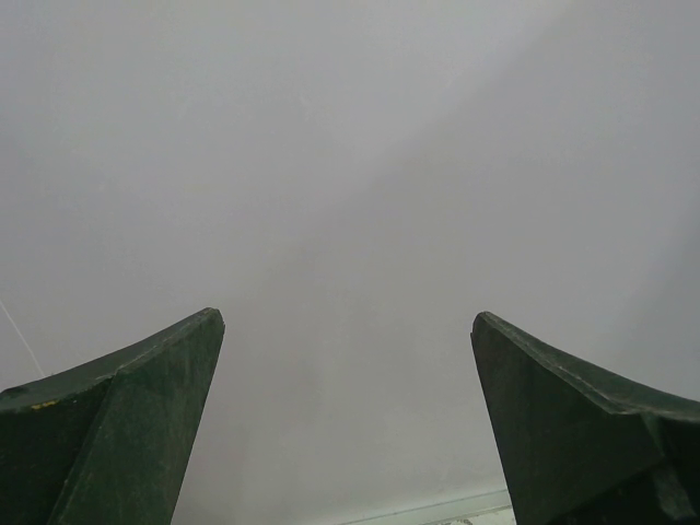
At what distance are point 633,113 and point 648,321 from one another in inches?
10.05

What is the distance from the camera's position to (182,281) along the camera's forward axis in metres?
0.374

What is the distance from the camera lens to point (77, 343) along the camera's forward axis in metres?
0.374

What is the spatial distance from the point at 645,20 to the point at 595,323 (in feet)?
1.022

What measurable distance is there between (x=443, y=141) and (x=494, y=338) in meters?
0.286

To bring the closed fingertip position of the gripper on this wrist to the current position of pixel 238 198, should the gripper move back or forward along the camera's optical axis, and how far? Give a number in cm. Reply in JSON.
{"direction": "forward", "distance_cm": 20.9}

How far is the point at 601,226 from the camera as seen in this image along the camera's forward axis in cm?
44.7

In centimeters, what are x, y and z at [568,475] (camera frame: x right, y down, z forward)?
(4.4, 4.2, 8.5)

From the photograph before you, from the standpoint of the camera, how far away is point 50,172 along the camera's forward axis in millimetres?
321

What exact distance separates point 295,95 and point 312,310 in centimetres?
19.3

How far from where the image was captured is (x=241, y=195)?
357mm

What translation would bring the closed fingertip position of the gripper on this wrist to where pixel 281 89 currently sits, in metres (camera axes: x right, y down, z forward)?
(-0.052, -0.161, 0.186)

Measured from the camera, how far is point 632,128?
1.354 feet

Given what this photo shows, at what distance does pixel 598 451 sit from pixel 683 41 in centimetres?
47.8

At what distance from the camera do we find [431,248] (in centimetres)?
41.4

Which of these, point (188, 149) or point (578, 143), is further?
point (578, 143)

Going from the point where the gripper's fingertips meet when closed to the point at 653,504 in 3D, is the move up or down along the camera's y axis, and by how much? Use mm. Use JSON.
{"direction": "down", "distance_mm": 17}

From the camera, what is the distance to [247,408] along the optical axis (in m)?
0.438

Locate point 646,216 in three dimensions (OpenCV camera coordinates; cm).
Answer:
(31.8, -5.7, 45.4)

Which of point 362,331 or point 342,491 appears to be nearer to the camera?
point 362,331

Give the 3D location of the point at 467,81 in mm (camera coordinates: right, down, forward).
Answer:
(99, -161, 363)

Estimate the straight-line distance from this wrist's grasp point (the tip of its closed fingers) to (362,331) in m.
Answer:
0.287

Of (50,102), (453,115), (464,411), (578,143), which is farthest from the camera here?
(464,411)

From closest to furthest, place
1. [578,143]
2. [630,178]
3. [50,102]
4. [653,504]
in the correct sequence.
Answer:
[653,504], [50,102], [578,143], [630,178]

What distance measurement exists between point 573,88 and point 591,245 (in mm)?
165

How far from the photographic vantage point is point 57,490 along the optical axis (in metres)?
0.069

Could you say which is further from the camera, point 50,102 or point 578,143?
point 578,143
